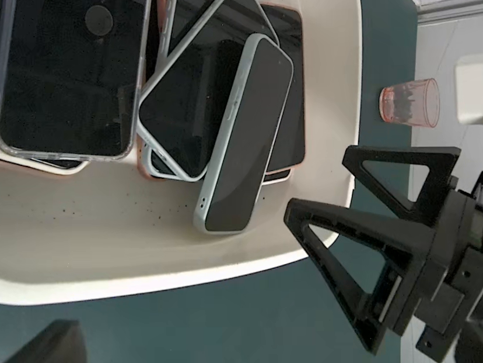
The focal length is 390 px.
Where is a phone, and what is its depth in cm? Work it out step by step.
Position in the image: (264, 75)
Endpoints: (217, 233), (275, 42)
Span in the image = sqrt((275 - 217)^2 + (233 - 42)^2) = 200 px
Actual span: about 15.8 cm
Distance from the camera = focal length * actual span / span in the image = 390 * 15.8 / 200 = 30.8 cm
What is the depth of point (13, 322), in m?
0.231
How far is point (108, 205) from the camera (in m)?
0.275
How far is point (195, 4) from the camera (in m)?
0.296
